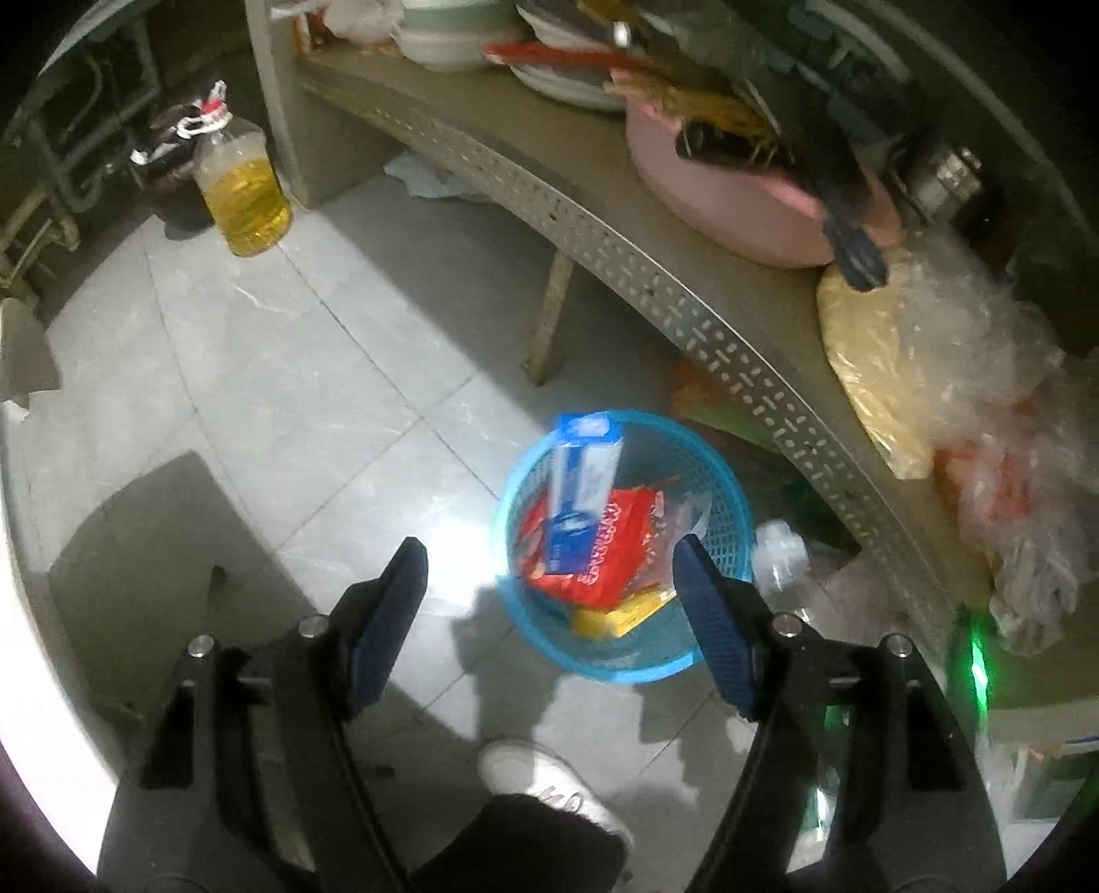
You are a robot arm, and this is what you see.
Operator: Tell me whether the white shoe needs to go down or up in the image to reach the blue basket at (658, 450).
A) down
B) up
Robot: B
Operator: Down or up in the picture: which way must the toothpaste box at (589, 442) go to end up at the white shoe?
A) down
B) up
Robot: A
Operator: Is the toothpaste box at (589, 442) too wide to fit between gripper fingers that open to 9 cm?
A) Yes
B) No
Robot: B
